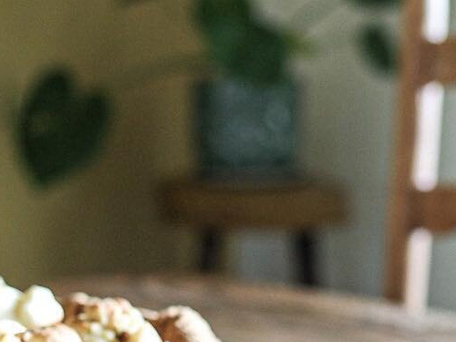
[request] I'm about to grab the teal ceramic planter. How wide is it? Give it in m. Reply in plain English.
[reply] The true width of the teal ceramic planter is 0.16 metres.
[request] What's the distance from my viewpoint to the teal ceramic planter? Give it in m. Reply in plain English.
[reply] The teal ceramic planter has a depth from the camera of 2.57 metres.
